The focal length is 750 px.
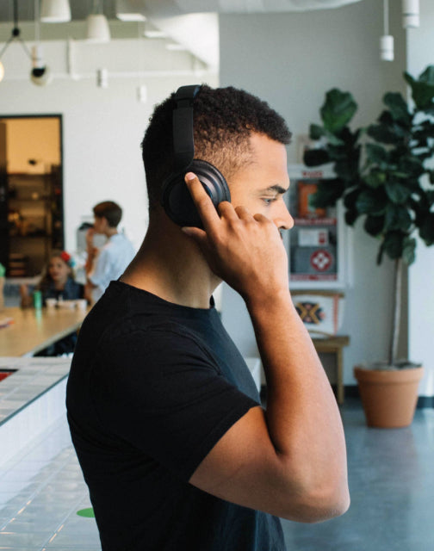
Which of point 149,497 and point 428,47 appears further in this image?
point 428,47

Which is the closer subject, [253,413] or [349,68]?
[253,413]

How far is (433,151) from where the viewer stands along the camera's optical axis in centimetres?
531

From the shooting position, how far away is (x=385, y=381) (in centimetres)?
530

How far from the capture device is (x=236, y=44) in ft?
19.9

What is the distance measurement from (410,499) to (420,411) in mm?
1903

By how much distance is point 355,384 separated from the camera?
20.5 feet

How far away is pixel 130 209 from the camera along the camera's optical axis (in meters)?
12.2

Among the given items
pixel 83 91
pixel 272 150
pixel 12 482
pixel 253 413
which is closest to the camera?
pixel 253 413

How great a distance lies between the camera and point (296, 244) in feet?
20.2

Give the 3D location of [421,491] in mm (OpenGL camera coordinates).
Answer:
(1124, -1186, -4105)

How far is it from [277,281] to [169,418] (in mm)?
215

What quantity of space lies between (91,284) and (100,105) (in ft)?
20.8

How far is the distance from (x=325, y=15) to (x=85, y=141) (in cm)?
682

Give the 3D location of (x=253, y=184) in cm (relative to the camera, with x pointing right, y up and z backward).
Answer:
(5, 12, -99)

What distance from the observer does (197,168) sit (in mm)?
951

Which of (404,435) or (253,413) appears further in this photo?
(404,435)

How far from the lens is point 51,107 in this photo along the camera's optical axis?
40.1 ft

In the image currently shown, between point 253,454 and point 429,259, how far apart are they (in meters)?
5.18

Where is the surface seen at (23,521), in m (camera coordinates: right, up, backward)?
(-0.43, -0.54, -1.65)

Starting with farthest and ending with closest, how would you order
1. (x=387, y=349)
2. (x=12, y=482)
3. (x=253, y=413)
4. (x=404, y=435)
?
(x=387, y=349)
(x=404, y=435)
(x=12, y=482)
(x=253, y=413)

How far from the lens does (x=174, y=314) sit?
96cm

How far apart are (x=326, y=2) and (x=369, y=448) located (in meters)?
2.93
